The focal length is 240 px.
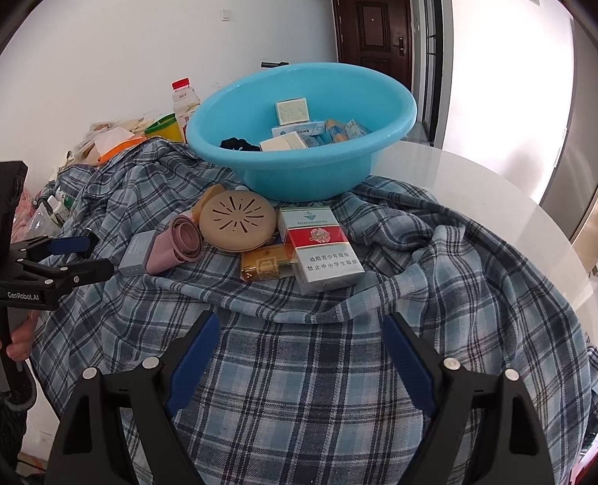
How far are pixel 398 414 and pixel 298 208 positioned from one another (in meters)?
0.207

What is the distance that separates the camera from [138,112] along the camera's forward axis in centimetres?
68.9

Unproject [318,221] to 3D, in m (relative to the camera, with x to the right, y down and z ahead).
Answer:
(0.020, -0.021, 0.235)

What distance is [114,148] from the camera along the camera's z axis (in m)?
0.413

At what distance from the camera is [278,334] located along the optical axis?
0.190 m

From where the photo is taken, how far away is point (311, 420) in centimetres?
14.0

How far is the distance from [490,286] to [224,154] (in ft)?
0.996

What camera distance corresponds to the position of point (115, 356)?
17.4cm

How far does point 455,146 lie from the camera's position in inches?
48.59

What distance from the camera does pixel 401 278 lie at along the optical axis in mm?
174

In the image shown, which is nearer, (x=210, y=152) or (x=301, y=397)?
(x=301, y=397)

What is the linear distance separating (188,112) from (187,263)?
37.8 centimetres

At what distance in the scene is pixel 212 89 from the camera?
103.6 cm

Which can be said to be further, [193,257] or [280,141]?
[280,141]

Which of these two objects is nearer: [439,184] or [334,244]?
[334,244]

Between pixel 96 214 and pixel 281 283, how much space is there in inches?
14.44

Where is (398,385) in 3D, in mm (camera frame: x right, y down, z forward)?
(73, 104, 141)
